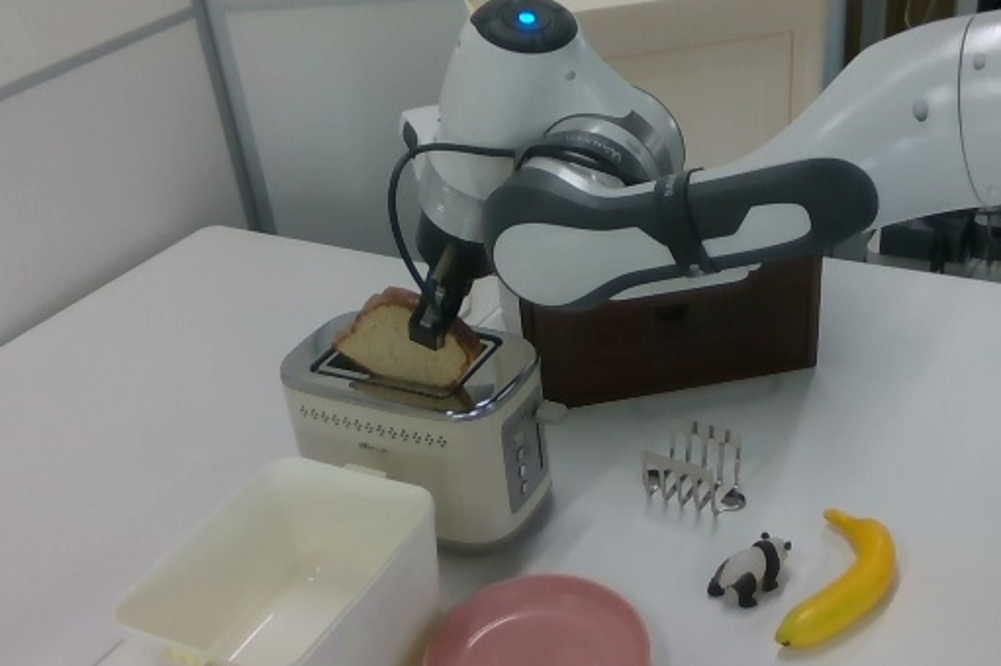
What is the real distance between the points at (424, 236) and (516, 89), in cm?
18.7
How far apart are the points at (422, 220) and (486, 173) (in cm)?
10.4
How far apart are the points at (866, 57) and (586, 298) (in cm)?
22.7
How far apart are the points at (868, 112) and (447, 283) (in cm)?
39.2
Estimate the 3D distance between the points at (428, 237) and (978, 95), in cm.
43.9
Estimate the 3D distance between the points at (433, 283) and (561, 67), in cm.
24.0
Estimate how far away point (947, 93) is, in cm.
66.1
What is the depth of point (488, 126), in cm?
81.8
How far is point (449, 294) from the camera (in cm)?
96.8
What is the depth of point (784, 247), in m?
0.716
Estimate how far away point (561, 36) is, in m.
0.789
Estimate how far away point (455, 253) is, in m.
0.933
